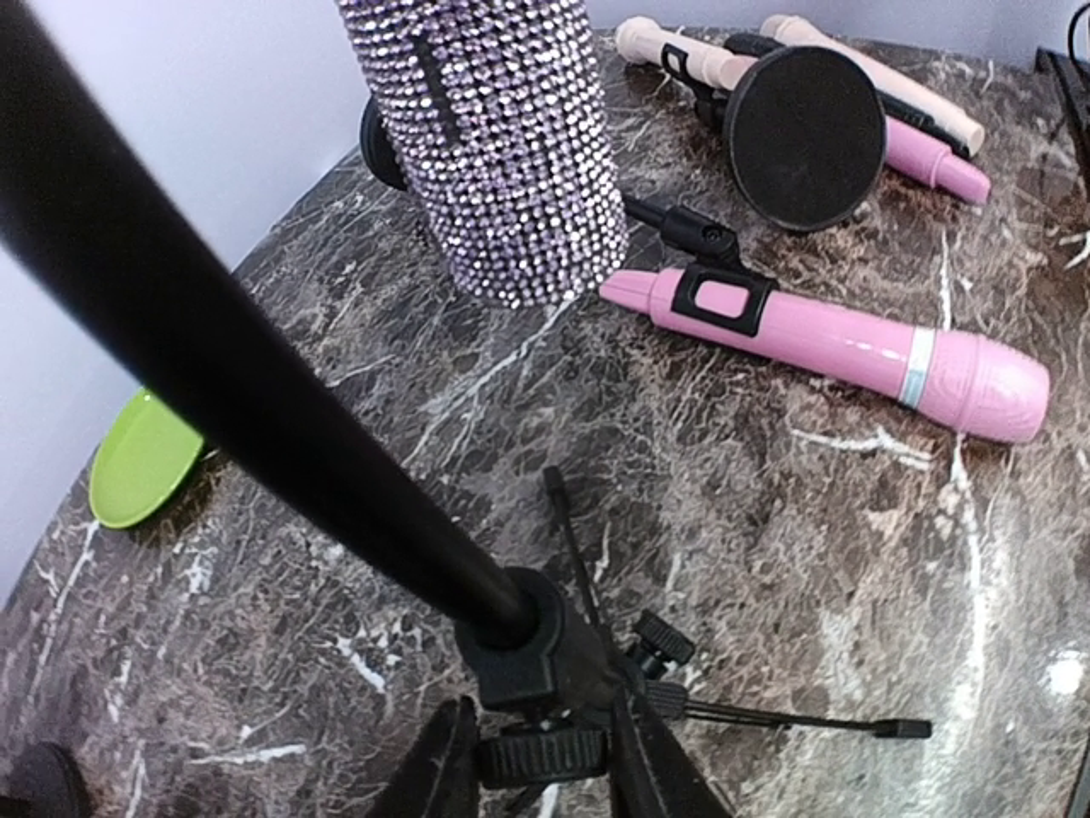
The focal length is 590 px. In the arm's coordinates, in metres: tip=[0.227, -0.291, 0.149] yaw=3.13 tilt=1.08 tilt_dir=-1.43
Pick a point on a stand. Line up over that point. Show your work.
Stand: pixel (89, 222)
Going straight down, the gripper lands at: (544, 721)
Gap right in the picture ≈ -0.002 m
Gap up in the picture ≈ 0.014 m
Picture right, in the arm's axes = (cos(yaw), sin(yaw)) = (cos(3.13), sin(3.13)) = (-1.000, 0.012)
Picture up, in the arm's axes = (-sin(yaw), cos(yaw)) = (-0.012, -1.000)
Move = gap right × picture right + gap up × picture up = -0.002 × (-1.000, 0.012) + 0.014 × (-0.012, -1.000) = (0.002, -0.014) m
Target = tip + move = (0.227, -0.291) + (0.002, -0.014) = (0.229, -0.305) m
Distance to move = √(0.002² + (-0.014)²) = 0.014 m
Lined up before moving (within 0.02 m)? 0.014 < 0.02, so yes
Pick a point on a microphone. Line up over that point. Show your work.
Microphone: pixel (975, 384)
Going straight down, the gripper lands at: (544, 721)
Gap right in the picture ≈ 0.163 m
Gap up in the picture ≈ 0.114 m
Picture right, in the arm's axes = (cos(yaw), sin(yaw)) = (cos(3.13), sin(3.13)) = (-1.000, 0.012)
Picture up, in the arm's axes = (-sin(yaw), cos(yaw)) = (-0.012, -1.000)
Move = gap right × picture right + gap up × picture up = 0.163 × (-1.000, 0.012) + 0.114 × (-0.012, -1.000) = (-0.164, -0.112) m
Target = tip + move = (0.227, -0.291) + (-0.164, -0.112) = (0.063, -0.403) m
Distance to move = √((-0.164)² + (-0.112)²) = 0.199 m
Lined up before moving (within 0.02 m)? 0.199 ≥ 0.02, so no
